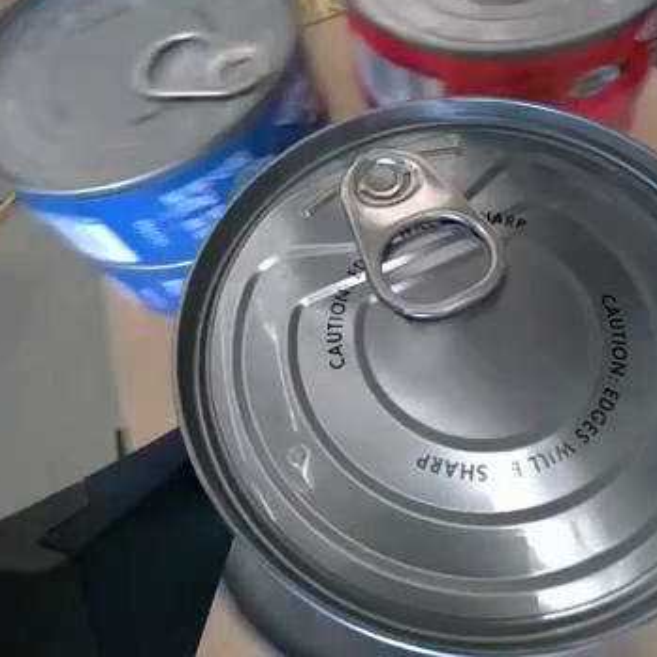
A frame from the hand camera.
Question: gripper has to go right for the blue-labelled tin at (127,112)?
Answer: no

Question: What is the depth gap between the gripper fingertips and the blue-labelled tin at (127,112), along the approach direction only?
Answer: 47 millimeters forward.

Question: how far the silver-lidded tin at (482,358) from gripper fingers
Answer: Approximately 33 millimeters.

Question: Looking through the gripper camera, what's the vertical distance between the gripper's aim line and the blue-labelled tin at (127,112)?
Answer: Roughly 54 millimeters up.

